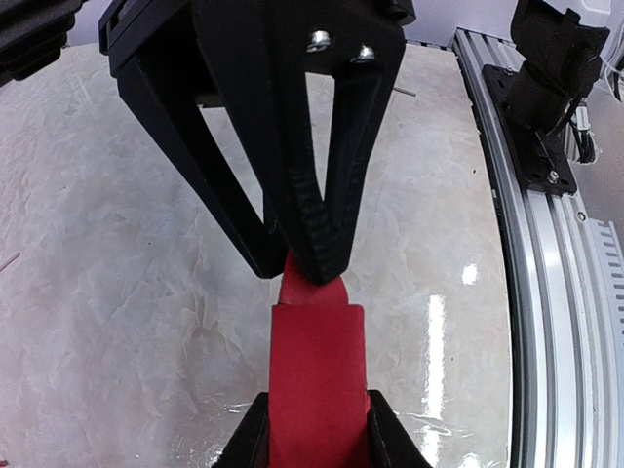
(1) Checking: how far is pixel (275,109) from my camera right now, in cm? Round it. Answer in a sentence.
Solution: Pixel (275,109) has a depth from the camera of 6 centimeters.
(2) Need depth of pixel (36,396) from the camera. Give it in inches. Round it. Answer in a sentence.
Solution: Pixel (36,396) sits 7 inches from the camera.
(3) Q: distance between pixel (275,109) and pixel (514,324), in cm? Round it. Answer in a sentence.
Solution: The segment joining pixel (275,109) and pixel (514,324) has a length of 25 centimeters.
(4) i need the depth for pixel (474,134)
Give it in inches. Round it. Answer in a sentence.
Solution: Relative to the camera, pixel (474,134) sits at a depth of 12 inches.
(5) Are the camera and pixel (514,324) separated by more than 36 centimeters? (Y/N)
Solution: N
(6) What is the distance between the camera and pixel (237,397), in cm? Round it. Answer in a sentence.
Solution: The range from the camera to pixel (237,397) is 19 centimeters.
